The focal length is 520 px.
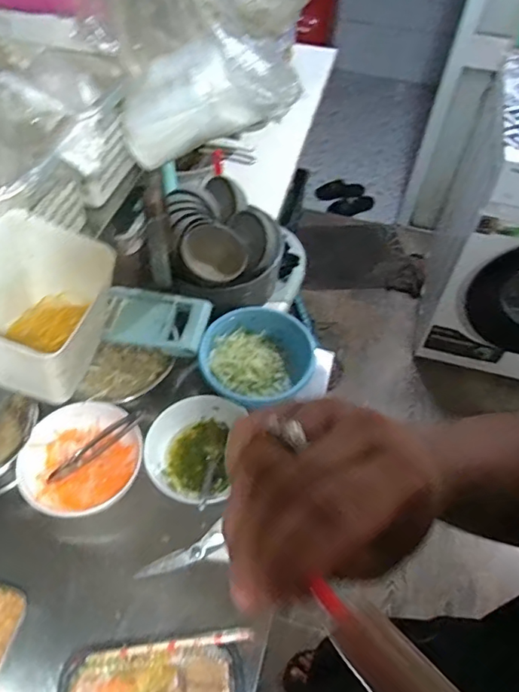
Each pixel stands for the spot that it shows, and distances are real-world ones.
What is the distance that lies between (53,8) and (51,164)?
208 mm

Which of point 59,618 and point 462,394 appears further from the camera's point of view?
point 462,394

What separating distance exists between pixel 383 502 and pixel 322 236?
236.2 cm

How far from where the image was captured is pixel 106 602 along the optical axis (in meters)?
0.75

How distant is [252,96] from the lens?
57.0cm

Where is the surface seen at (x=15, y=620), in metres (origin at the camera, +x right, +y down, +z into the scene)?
(-0.320, 0.361, 0.677)

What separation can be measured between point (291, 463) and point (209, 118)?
0.49 m

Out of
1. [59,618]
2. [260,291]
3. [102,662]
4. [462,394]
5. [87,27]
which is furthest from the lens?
[462,394]

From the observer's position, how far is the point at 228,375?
35.27 inches

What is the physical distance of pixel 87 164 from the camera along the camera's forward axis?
51.8cm

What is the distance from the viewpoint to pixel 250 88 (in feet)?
1.85

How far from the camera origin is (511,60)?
5.073ft

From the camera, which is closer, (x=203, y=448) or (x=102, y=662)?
(x=102, y=662)

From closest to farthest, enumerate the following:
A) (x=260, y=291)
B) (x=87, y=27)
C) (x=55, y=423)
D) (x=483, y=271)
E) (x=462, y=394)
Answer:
(x=87, y=27), (x=55, y=423), (x=260, y=291), (x=483, y=271), (x=462, y=394)

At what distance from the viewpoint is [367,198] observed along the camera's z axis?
2.59 meters

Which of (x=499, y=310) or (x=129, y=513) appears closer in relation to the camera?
(x=129, y=513)

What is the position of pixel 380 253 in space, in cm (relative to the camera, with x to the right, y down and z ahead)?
(54.5, -41.6, 235.6)

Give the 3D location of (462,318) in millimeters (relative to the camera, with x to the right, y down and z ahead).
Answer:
(675, -92, 1742)

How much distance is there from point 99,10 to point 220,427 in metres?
0.58

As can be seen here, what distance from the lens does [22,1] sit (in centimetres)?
56.9

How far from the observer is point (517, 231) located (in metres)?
1.41

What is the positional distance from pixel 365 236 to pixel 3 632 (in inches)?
81.45

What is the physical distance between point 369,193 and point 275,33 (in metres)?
2.16
